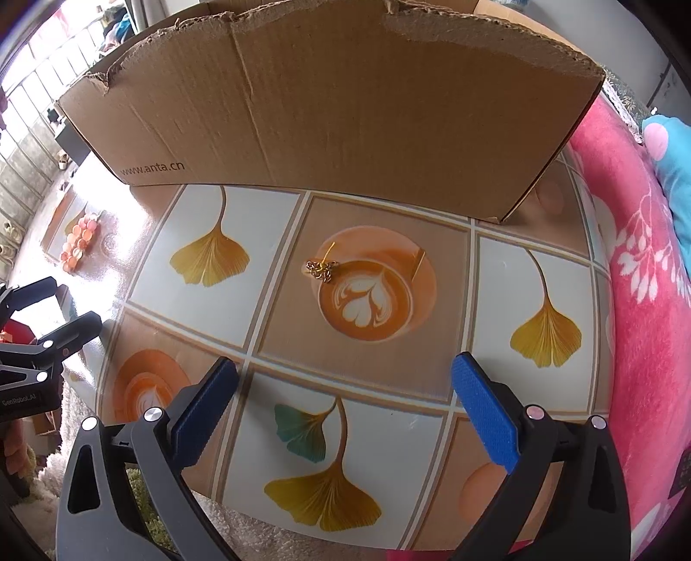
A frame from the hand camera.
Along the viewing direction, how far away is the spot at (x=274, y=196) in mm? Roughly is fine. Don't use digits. one hundred forty-eight millimetres
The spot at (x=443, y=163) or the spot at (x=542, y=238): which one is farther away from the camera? the spot at (x=542, y=238)
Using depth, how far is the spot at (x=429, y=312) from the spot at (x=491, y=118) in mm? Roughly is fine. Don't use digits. ninety-two millimetres
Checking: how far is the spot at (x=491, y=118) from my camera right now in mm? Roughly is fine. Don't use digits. seventy-six millimetres
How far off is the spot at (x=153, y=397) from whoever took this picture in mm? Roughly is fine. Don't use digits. one hundred seven millimetres
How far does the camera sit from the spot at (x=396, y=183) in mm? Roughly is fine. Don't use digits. one hundred twenty-nine millimetres
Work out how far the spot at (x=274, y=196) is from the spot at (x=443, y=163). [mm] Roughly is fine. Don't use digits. ninety-six millimetres
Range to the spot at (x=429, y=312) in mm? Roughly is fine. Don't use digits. one hundred twenty-one millimetres
